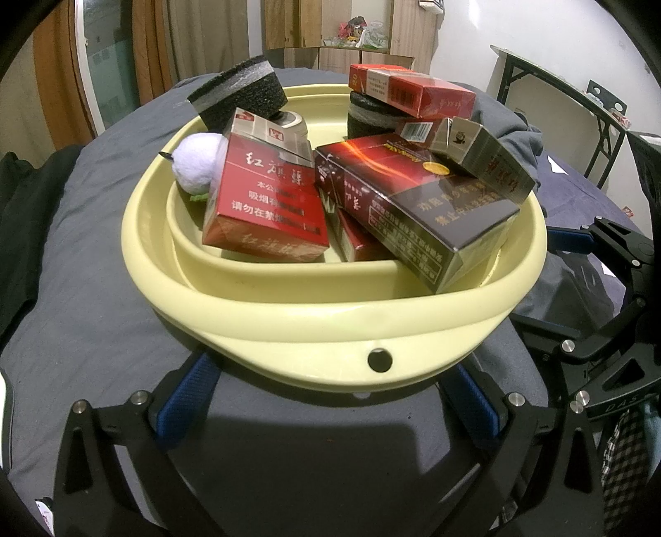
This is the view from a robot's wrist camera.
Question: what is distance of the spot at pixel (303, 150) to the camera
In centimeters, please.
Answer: about 14.7 cm

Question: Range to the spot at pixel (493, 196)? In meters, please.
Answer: about 0.096 m

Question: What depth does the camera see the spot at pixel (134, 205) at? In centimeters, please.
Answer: about 11.2 cm

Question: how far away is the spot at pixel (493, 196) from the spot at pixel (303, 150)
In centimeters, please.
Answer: about 11.3 cm

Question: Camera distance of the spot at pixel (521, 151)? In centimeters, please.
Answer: about 18.8 cm

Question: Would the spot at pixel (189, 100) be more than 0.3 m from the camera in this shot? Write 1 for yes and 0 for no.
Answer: 0

